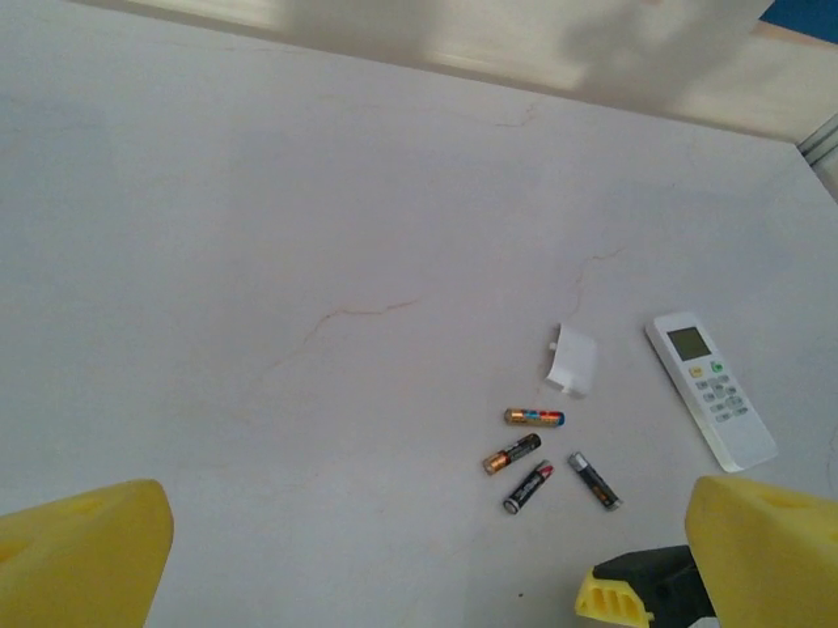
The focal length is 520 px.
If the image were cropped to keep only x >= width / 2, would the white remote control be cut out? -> No.
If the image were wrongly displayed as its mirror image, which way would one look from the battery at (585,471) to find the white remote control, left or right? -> Left.
